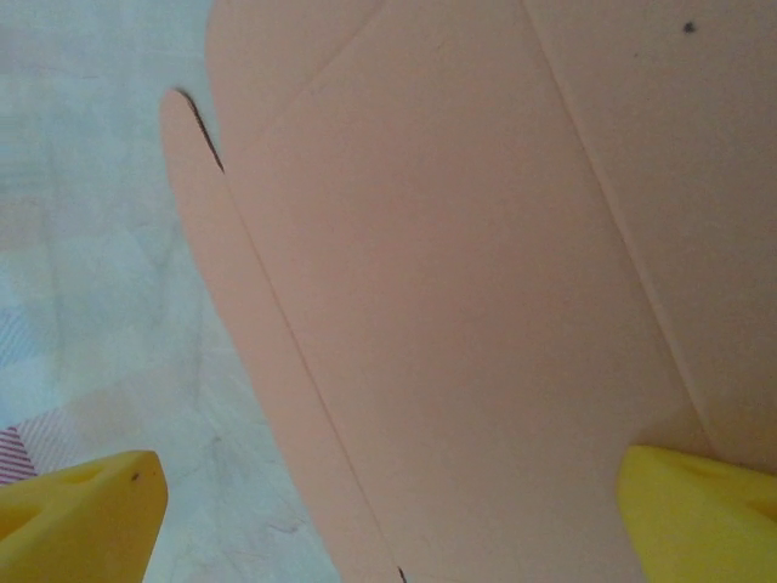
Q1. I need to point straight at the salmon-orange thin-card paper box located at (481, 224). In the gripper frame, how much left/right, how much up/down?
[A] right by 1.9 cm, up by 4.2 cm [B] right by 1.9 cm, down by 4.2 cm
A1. A

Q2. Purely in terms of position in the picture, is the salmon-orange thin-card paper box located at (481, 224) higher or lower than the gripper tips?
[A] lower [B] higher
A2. B

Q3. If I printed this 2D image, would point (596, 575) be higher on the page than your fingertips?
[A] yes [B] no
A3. B

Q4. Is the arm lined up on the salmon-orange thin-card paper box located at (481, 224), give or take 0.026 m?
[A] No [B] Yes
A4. A

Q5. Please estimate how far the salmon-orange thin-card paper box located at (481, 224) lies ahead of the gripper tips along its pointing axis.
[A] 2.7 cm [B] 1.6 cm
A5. A

